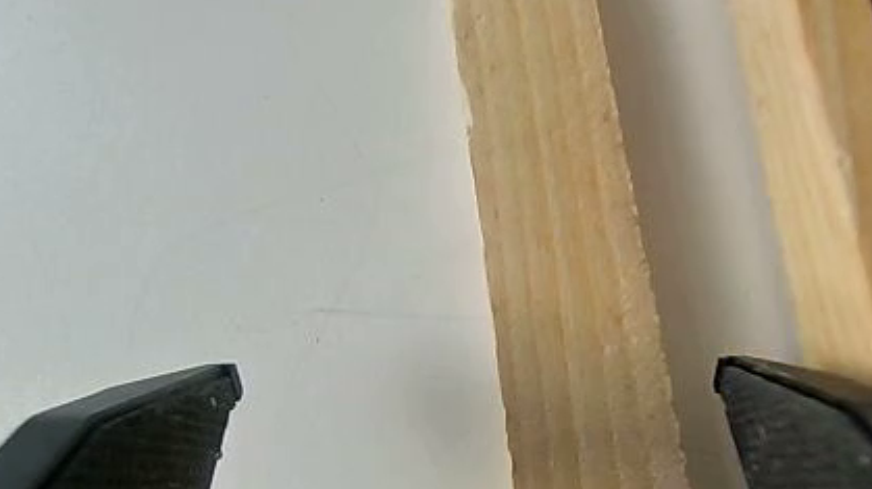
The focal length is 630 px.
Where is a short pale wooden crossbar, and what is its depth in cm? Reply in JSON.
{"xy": [573, 338], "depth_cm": 10.9}
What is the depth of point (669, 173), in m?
0.127
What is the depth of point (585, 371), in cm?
10.8
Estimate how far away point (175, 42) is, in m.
0.141
